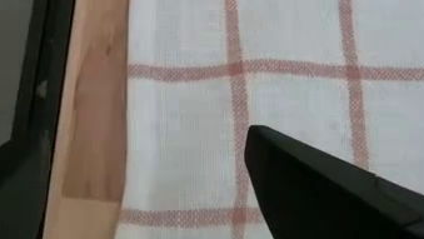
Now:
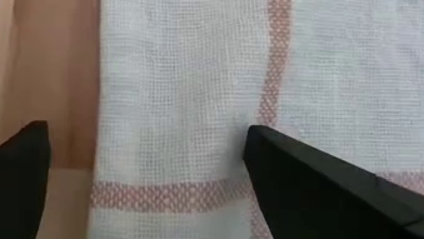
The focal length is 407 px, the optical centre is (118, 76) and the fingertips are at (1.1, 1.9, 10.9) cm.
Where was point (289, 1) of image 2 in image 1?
[246, 95]
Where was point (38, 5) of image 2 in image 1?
[88, 101]
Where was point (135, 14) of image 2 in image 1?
[148, 106]
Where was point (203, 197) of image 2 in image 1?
[192, 219]
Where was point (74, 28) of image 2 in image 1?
[111, 115]
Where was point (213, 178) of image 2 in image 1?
[200, 207]
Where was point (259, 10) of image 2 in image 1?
[227, 101]
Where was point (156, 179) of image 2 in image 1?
[163, 207]
